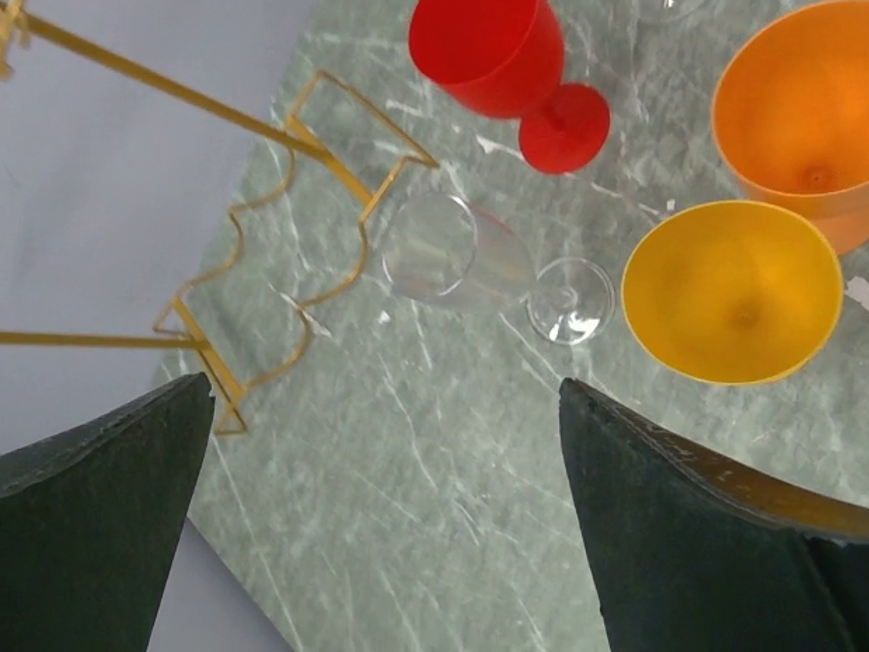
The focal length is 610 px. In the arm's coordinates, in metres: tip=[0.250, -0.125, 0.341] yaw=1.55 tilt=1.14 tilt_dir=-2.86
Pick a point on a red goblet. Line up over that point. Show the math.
Red goblet: pixel (484, 31)
Going straight down, the gripper lands at: (657, 412)
Gap right in the picture ≈ -0.069 m
Gap up in the picture ≈ 0.243 m
Picture right, in the arm's axes = (cos(yaw), sin(yaw)) = (cos(1.55), sin(1.55)) = (0.021, 1.000)
Picture up, in the arm's axes = (-sin(yaw), cos(yaw)) = (-1.000, 0.021)
Move = gap right × picture right + gap up × picture up = -0.069 × (0.021, 1.000) + 0.243 × (-1.000, 0.021) = (-0.244, -0.064) m
Goal = tip + move = (0.250, -0.125) + (-0.244, -0.064) = (0.006, -0.189) m
Distance to move = √((-0.244)² + (-0.064)²) = 0.252 m
Lined up before the move (within 0.02 m)? 0.252 ≥ 0.02, so no
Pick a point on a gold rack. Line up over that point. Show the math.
Gold rack: pixel (13, 24)
Going straight down, the gripper lands at: (657, 412)
Gap right in the picture ≈ -0.233 m
Gap up in the picture ≈ 0.187 m
Picture right, in the arm's axes = (cos(yaw), sin(yaw)) = (cos(1.55), sin(1.55)) = (0.021, 1.000)
Picture up, in the arm's axes = (-sin(yaw), cos(yaw)) = (-1.000, 0.021)
Move = gap right × picture right + gap up × picture up = -0.233 × (0.021, 1.000) + 0.187 × (-1.000, 0.021) = (-0.192, -0.229) m
Goal = tip + move = (0.250, -0.125) + (-0.192, -0.229) = (0.058, -0.354) m
Distance to move = √((-0.192)² + (-0.229)²) = 0.299 m
Lined up before the move (within 0.02 m)? 0.299 ≥ 0.02, so no
